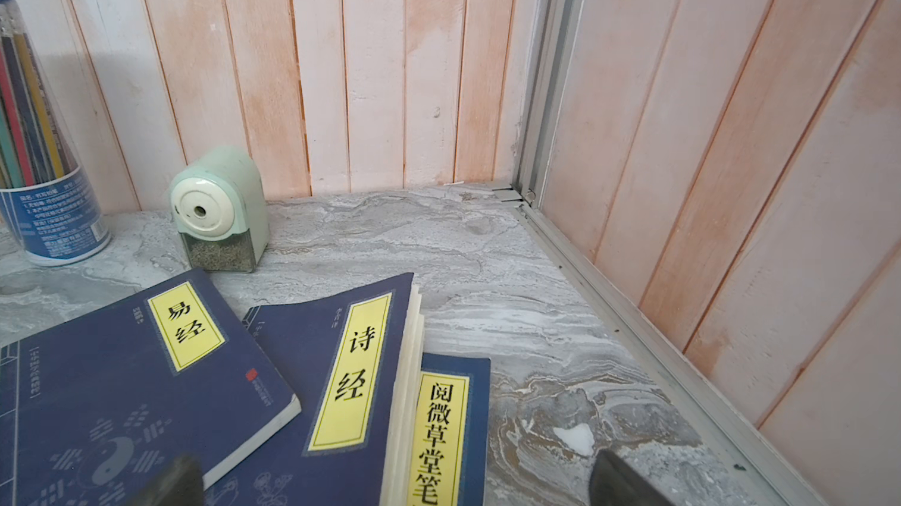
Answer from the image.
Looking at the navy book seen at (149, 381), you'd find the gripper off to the right in this shot.
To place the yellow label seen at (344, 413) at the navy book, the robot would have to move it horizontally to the left in the image.
